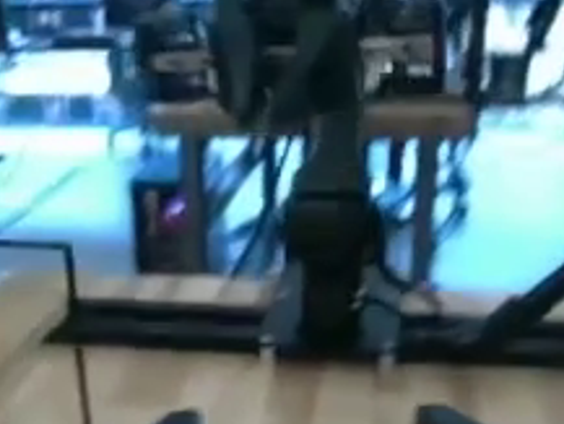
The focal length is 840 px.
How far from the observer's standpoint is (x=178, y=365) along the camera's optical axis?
0.761m

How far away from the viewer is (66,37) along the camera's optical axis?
442.4 centimetres

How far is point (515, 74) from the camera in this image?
7.722 ft

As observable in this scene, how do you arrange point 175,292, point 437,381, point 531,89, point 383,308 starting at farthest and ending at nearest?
point 531,89 → point 175,292 → point 383,308 → point 437,381

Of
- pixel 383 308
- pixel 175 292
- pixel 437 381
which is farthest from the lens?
pixel 175 292

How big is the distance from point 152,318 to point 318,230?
0.654 ft

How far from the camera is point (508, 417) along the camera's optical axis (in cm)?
67.0

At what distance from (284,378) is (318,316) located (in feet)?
0.234

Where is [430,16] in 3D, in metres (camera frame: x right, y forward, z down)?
(0.086, 0.517, -0.113)

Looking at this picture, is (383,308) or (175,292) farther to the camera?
(175,292)

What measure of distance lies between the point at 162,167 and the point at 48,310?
97.27 inches

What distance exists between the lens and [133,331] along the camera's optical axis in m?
0.801

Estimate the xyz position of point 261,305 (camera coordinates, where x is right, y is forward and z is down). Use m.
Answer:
(-0.022, 0.850, 0.096)

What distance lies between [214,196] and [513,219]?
171.7 cm

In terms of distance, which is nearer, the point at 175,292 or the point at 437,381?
the point at 437,381

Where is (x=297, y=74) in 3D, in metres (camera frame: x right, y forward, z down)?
(0.008, 0.479, -0.075)

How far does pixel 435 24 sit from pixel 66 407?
0.419 meters

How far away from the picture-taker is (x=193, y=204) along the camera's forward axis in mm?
2221

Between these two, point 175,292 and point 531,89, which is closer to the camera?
point 175,292

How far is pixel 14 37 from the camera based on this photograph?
14.355 ft

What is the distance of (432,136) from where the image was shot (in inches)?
80.16

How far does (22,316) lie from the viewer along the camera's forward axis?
503 millimetres

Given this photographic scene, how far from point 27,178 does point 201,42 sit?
13.089ft
